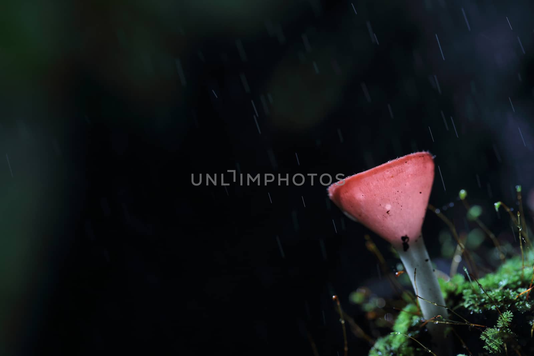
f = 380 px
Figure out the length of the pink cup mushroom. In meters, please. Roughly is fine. Approximately 0.04 m.
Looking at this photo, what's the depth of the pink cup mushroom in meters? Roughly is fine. Approximately 0.08 m.
